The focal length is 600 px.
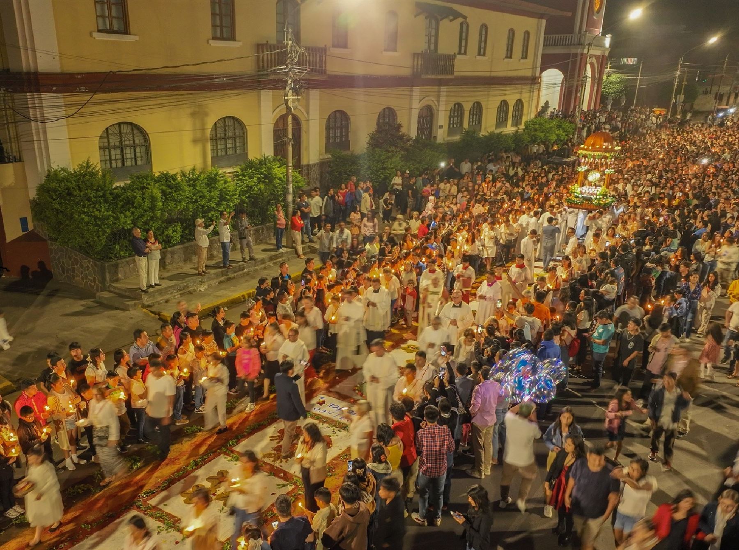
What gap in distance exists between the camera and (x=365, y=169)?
22312 millimetres

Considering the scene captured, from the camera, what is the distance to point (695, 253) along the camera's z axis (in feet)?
45.7

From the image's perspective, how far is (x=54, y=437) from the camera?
8.43 metres

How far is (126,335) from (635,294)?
11.1 metres

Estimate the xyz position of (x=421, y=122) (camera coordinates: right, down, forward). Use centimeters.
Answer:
(259, -755, 2975)

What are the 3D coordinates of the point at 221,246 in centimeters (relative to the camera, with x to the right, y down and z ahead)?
(-391, -76, 1591)

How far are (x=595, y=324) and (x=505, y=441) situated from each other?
12.9 feet

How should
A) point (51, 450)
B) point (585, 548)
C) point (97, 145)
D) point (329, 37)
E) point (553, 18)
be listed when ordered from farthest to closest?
point (553, 18), point (329, 37), point (97, 145), point (51, 450), point (585, 548)

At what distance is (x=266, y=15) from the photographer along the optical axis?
1970 cm

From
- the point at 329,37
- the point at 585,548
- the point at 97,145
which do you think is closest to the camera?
the point at 585,548

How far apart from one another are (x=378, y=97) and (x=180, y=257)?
44.3ft

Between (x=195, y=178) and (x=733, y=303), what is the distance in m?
12.7

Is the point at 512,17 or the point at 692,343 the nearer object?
the point at 692,343

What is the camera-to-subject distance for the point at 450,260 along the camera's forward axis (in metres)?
13.9

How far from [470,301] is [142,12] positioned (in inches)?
461

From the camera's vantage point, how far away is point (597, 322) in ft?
32.9

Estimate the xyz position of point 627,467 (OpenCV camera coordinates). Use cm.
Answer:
(267, 199, 623)

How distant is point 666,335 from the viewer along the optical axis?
30.9 ft

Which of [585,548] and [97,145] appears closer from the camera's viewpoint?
[585,548]

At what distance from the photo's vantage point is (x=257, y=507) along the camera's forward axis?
608cm

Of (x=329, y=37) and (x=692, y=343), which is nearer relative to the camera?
(x=692, y=343)

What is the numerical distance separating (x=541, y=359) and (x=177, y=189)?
10.5m

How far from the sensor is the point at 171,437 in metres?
8.88
